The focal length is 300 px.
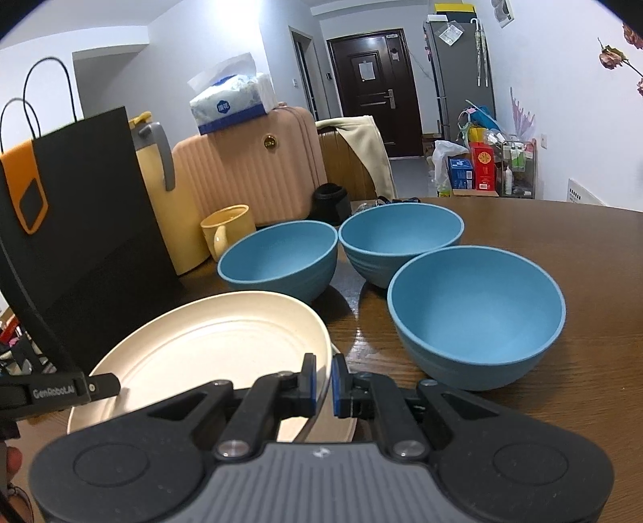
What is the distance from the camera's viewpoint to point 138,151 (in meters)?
0.406

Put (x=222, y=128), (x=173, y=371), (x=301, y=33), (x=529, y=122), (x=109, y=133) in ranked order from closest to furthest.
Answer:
(x=173, y=371) → (x=109, y=133) → (x=222, y=128) → (x=529, y=122) → (x=301, y=33)

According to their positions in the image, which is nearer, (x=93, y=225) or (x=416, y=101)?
(x=93, y=225)

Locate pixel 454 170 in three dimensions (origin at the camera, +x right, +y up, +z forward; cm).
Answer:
(85.7, 77.6, 170.2)

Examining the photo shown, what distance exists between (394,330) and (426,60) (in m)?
4.876

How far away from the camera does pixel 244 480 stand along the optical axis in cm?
4.6

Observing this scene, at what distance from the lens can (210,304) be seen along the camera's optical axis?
0.226 m

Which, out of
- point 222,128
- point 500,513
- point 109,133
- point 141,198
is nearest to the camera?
point 500,513

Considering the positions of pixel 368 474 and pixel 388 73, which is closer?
pixel 368 474

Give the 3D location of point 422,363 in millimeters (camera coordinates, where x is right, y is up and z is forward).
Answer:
(72, -53, 203)

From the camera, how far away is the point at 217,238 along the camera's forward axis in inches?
18.13

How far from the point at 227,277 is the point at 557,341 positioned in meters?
0.377

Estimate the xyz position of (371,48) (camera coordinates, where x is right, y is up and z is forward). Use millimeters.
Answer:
(760, 3728, 3441)

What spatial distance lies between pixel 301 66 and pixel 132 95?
2.092 m

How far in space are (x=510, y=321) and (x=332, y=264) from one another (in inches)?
7.95

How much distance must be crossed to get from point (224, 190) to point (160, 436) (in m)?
0.599

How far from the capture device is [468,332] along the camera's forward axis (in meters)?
0.266

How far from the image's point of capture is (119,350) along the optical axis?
0.195 meters

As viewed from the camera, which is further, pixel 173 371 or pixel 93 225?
pixel 93 225

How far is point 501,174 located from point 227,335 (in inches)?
81.47

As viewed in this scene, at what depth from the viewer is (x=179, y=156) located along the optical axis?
549 mm

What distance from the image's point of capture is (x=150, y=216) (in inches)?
16.54

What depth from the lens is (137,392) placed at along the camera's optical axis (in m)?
0.185
